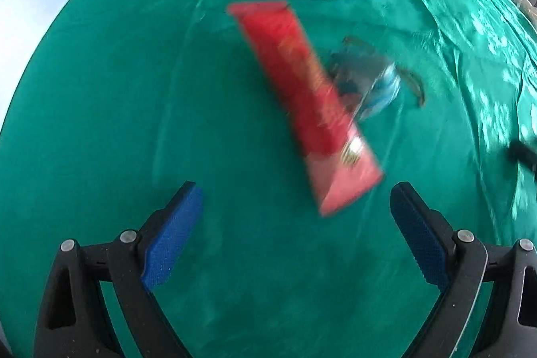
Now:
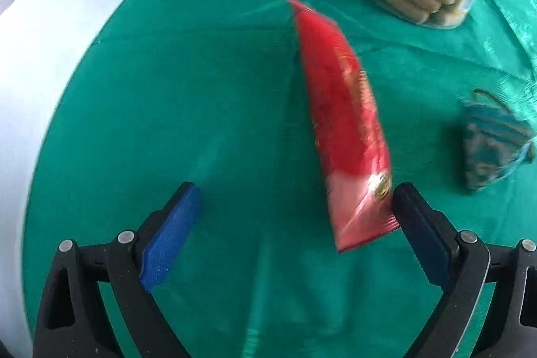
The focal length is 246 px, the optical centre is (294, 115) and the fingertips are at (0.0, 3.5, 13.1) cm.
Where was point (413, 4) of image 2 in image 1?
out of view
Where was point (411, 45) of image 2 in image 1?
[298, 14]
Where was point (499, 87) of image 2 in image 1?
[387, 41]
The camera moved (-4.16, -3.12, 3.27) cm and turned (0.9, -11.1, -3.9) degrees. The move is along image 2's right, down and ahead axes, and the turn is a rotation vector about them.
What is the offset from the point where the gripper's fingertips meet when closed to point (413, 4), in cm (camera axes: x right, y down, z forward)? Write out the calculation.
Same point in image 1: out of view, so can't triangulate
Estimated depth ~ 16.5 cm
Right of the camera ~ 9.5 cm
Down from the camera ~ -8.9 cm
From the fingertips = (right, down, depth) - fingertips = (9.5, -8.9, 16.5) - (0.0, 3.5, 13.1) = (9.5, -12.4, 3.4) cm
Would the fingertips close on that exact spot? no
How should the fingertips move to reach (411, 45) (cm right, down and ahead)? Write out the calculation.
Same point in image 1: (298, 14)
Lens distortion: too large to triangulate
Estimated depth ~ 16.2 cm
Right of the camera ~ 8.7 cm
Down from the camera ~ -5.2 cm
From the fingertips = (right, down, depth) - fingertips = (8.7, -5.2, 16.2) - (0.0, 3.5, 13.1) = (8.7, -8.7, 3.1) cm
Would the fingertips close on that exact spot? no
